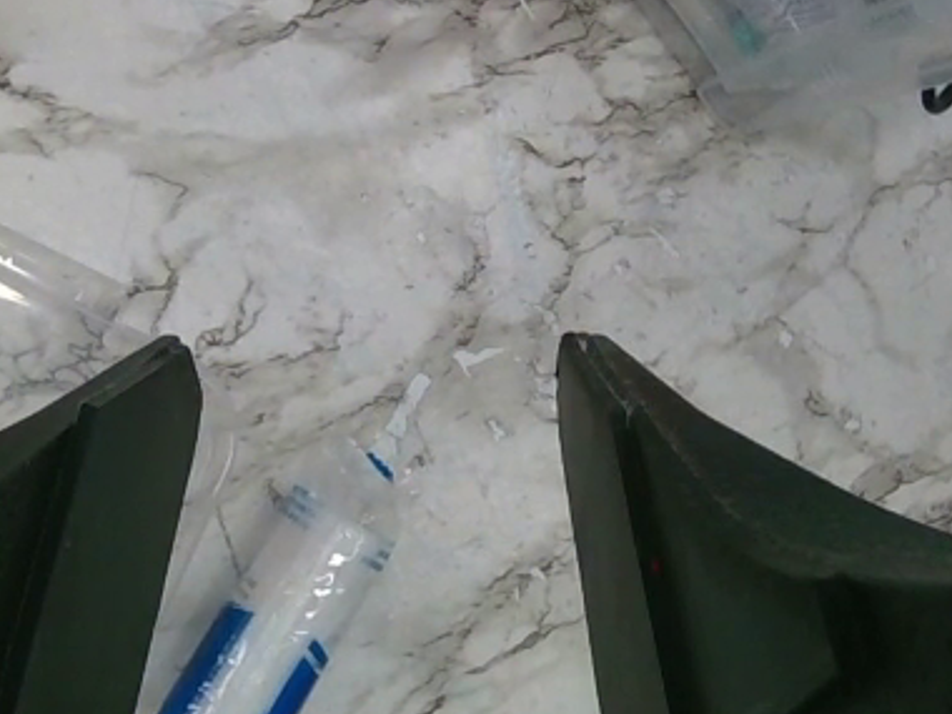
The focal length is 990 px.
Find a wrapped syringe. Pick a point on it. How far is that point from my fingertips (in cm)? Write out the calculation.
Where the fingertips would meet: pixel (374, 356), depth: about 14.9 cm
Wrapped syringe: pixel (271, 627), depth: about 27.3 cm
Ahead = object depth - fingertip depth = 27.3 - 14.9 = 12.4 cm
Right of the fingertips: about -3.5 cm
Down from the fingertips: about 9.1 cm
Distance = sqrt(ahead^2 + right^2 + down^2) = sqrt(12.4^2 + (-3.5)^2 + 9.1^2) = 15.8 cm
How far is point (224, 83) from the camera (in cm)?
31.4
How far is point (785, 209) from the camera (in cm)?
38.4
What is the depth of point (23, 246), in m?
0.288
